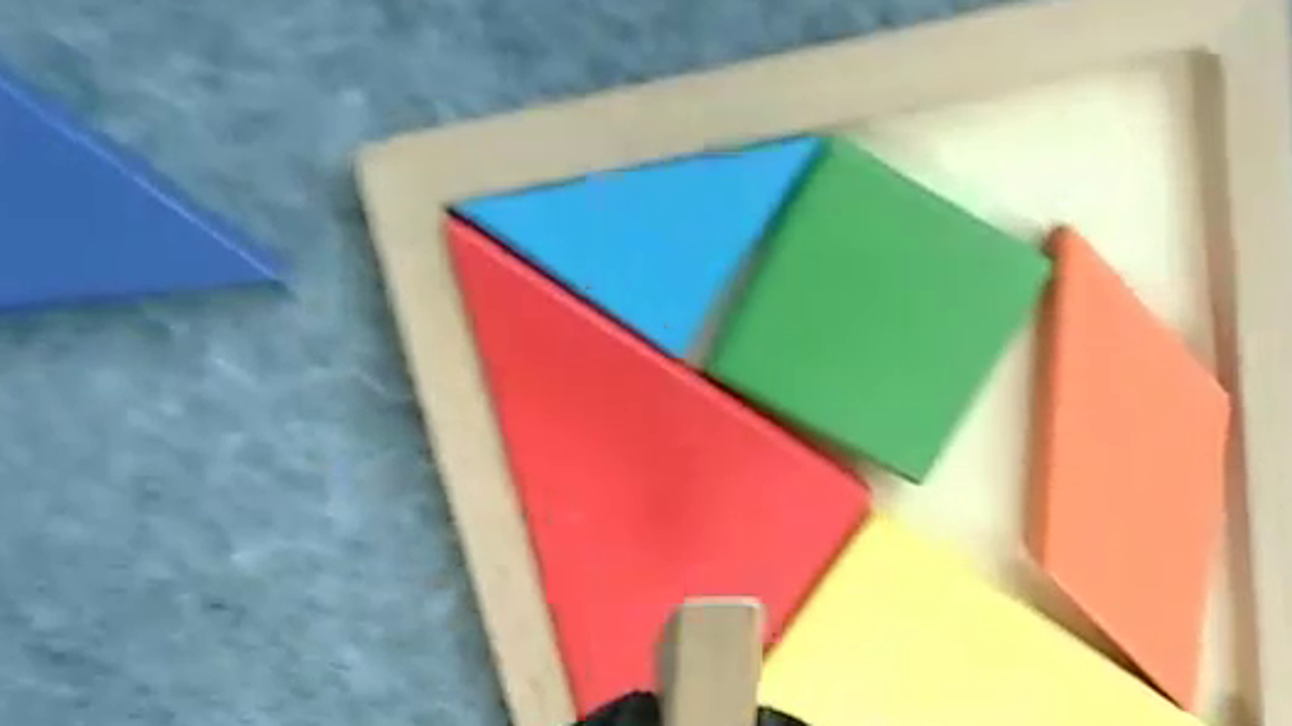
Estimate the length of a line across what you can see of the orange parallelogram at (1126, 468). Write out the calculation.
Real size ≈ 2.8 cm
Edges: (1029, 462), (1227, 476)
Apparent size = √((1227 - 1029)² + (476 - 462)²) = 198 px
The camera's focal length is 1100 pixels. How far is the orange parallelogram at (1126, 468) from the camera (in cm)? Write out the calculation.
Depth = focal length · real size / apparent size = 1100 · 2.8 / 198 = 15.6 cm
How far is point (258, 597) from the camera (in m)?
0.166
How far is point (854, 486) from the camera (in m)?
0.155
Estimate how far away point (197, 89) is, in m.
0.147
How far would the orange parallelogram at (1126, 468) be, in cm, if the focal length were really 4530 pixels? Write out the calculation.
Depth = focal length · real size / apparent size = 4530 · 2.8 / 198 = 64.1 cm
